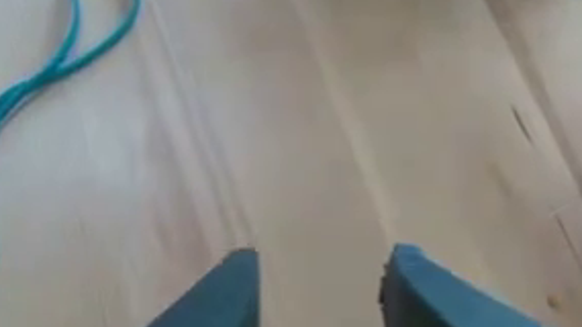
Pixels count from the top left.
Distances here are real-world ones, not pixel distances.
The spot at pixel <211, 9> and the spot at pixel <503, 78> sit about 124 mm from each other.
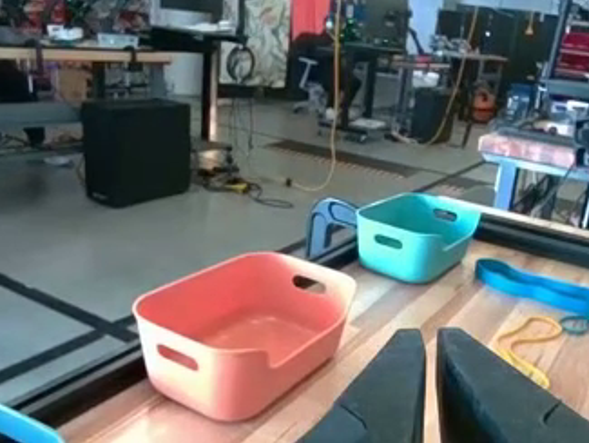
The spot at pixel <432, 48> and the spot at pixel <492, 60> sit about 568 mm from each other.
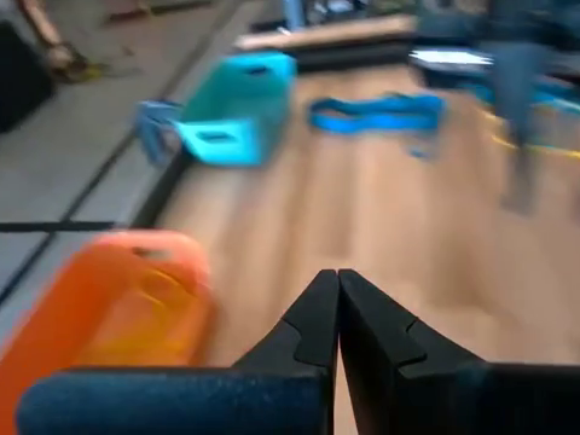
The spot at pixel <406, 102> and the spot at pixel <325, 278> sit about 367 mm from each other.
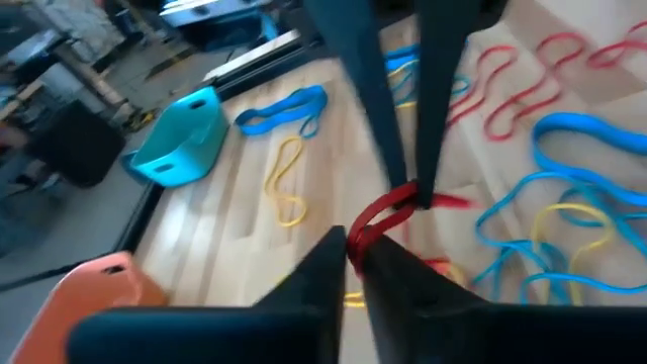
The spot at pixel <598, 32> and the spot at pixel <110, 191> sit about 3255 mm from each other.
